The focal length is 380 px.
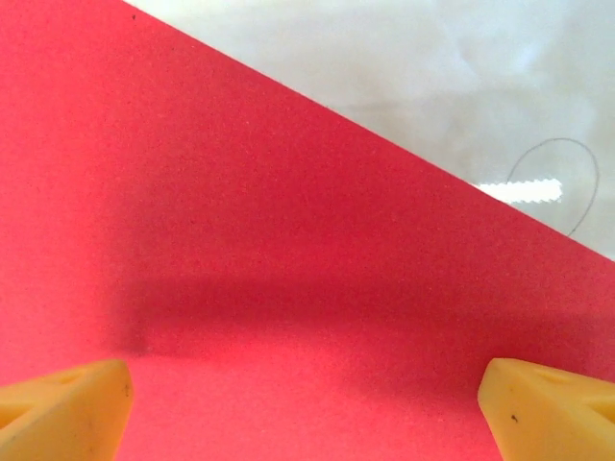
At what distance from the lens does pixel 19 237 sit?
0.322 ft

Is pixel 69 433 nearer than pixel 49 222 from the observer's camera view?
Yes

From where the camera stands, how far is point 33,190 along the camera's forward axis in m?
0.10

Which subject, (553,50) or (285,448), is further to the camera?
(285,448)

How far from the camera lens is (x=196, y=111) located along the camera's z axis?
0.09 metres

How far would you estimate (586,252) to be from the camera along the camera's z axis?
0.270 ft

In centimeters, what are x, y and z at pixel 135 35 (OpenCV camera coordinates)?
(-3.9, -4.5, 8.4)

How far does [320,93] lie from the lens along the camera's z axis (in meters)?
0.08

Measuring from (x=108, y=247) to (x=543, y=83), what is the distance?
4.20 inches

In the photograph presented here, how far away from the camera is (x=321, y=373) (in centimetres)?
9.6

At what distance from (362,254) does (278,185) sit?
25mm

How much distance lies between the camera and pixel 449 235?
8.5 centimetres

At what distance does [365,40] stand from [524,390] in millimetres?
80

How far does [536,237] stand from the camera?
8.3 centimetres

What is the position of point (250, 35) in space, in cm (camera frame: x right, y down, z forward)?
(-1.3, -4.3, 8.2)

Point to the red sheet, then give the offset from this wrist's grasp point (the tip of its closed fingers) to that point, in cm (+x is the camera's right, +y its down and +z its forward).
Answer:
[288,250], offset (-0.5, -3.2, -0.3)
